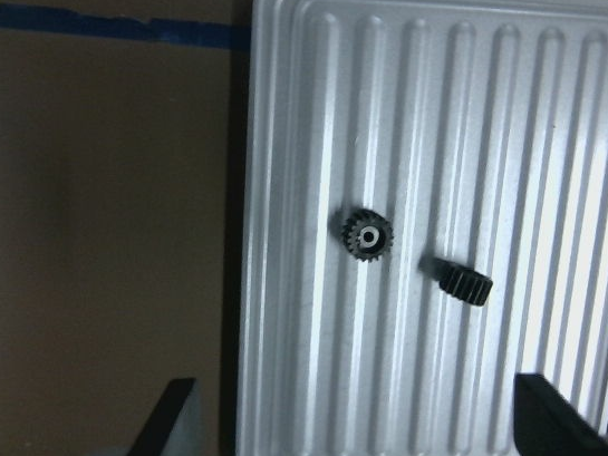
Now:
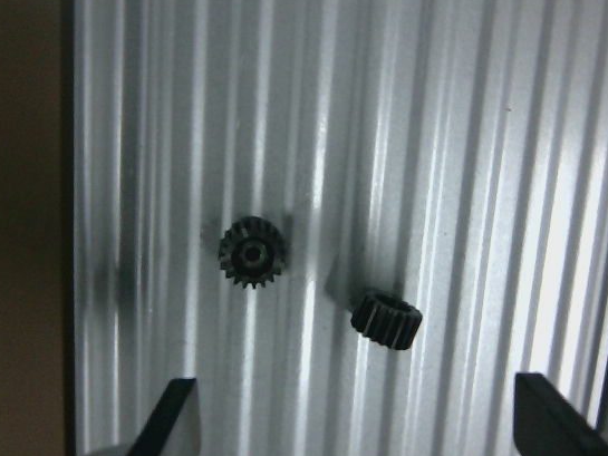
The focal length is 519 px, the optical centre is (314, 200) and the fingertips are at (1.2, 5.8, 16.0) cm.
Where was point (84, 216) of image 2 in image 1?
[250, 210]
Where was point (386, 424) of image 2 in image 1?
[460, 365]
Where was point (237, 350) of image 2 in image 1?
[351, 310]
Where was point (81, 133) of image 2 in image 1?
[251, 149]
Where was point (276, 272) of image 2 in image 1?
[386, 250]
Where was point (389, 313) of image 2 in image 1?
[472, 277]
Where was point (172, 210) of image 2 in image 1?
[307, 204]
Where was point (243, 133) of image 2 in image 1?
[360, 147]
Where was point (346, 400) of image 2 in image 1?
[430, 347]
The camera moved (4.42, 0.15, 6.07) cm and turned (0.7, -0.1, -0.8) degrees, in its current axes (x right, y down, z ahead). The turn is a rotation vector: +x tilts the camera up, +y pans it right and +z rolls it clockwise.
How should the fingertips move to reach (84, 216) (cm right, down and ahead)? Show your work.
Same point in image 1: (250, 210)
Lens distortion: small
Without the rotation = (250, 210) rotated by (-0.7, 0.1, 0.8) degrees = (251, 215)
Disparity in x = 251 - 84 = 167 px
Pixels from centre = 251 - 314 = -63 px
Depth = (focal length * move right - pixels from centre * move ahead) / disparity = (519 * 4.42 - (-63) * 6.07) / 167 = (2293.98 - (-382.41)) / 167 = 2676.39 / 167 = 16.0 cm
Right of the camera = (x - centre x) * depth / focal length = (84 - 314) * 16.0 / 519 = -7.1 cm
Down from the camera = (y - centre y) * depth / focal length = (216 - 200) * 16.0 / 519 = 0.5 cm
Offset = (right, down, depth) - fingertips = (-7.1, 0.5, 16.0) - (1.2, 5.8, 16.0) = (-8.3, -5.3, 0.0) cm
Would the fingertips close on that exact spot? no
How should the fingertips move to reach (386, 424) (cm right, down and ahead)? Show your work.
Same point in image 1: (460, 365)
Lens distortion: small
Without the rotation = (460, 365) rotated by (-0.7, 0.1, 0.8) degrees = (459, 374)
Disparity in x = 459 - 386 = 73 px
Pixels from centre = 459 - 314 = 145 px
Depth = (focal length * move right - pixels from centre * move ahead) / disparity = (519 * 4.42 - 145 * 6.07) / 73 = (2293.98 - 880.15) / 73 = 1413.83 / 73 = 19.4 cm
Right of the camera = (x - centre x) * depth / focal length = (386 - 314) * 19.4 / 519 = 2.7 cm
Down from the camera = (y - centre y) * depth / focal length = (424 - 200) * 19.4 / 519 = 8.4 cm
Offset = (right, down, depth) - fingertips = (2.7, 8.4, 19.4) - (1.2, 5.8, 16.0) = (1.5, 2.6, 3.4) cm
Would the fingertips close on that exact spot? no
